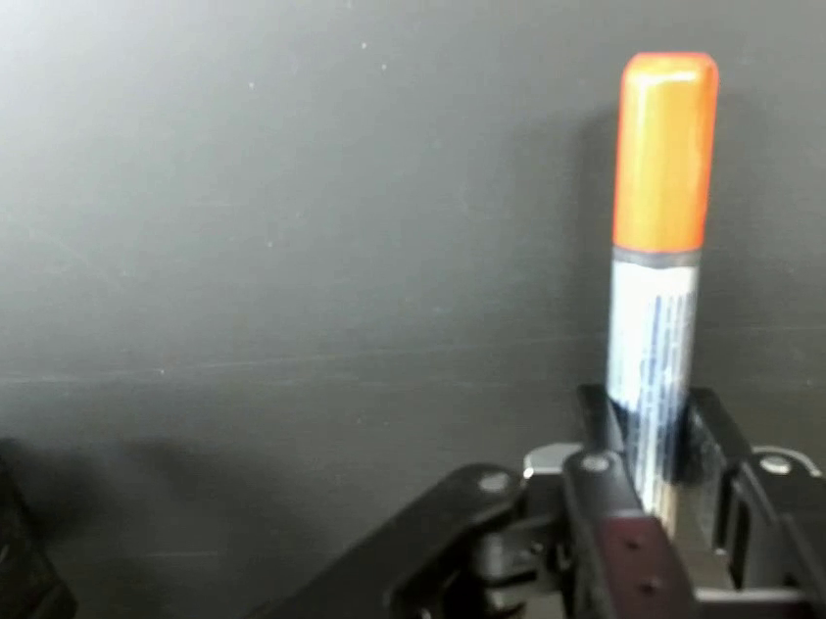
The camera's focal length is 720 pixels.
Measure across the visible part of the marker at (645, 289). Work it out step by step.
Real span ≈ 1.8 cm
Endpoints: (612, 286), (696, 294)
Apparent span = sqrt((696 - 612)^2 + (294 - 286)^2) = 84 px
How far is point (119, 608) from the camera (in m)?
0.224
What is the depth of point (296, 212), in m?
0.178
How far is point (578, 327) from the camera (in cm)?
18.5
